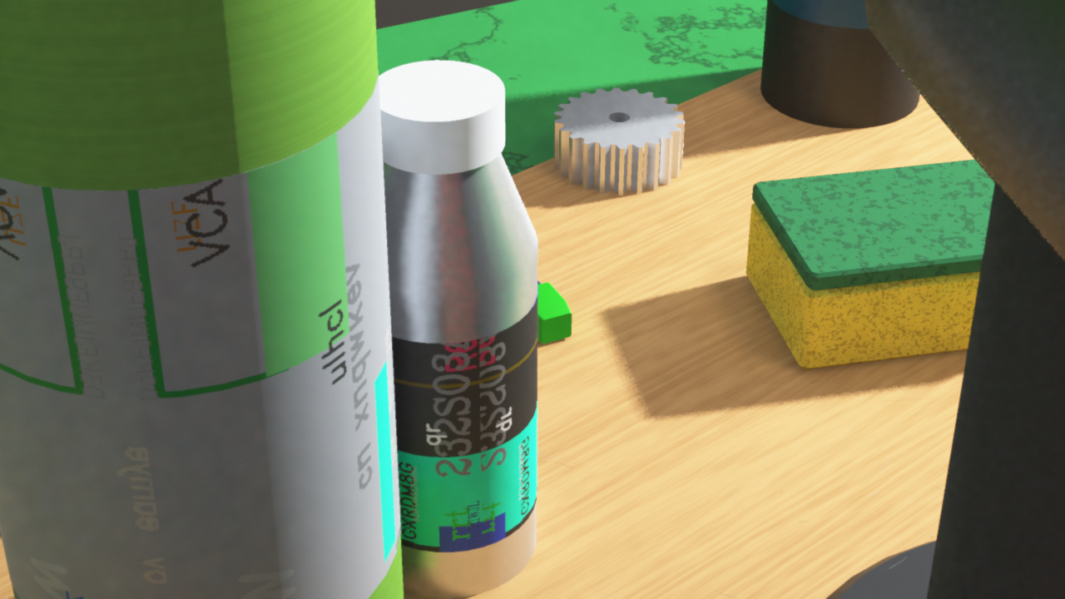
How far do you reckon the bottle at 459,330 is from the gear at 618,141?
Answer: 221 mm.
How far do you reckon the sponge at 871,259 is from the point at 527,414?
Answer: 136 mm.
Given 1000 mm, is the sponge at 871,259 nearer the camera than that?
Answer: Yes.
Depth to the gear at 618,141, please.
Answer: 616 mm.
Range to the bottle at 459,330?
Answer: 409 mm.
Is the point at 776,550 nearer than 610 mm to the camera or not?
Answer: Yes.
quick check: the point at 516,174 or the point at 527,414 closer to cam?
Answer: The point at 527,414.
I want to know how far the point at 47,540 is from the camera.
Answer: 366 mm.
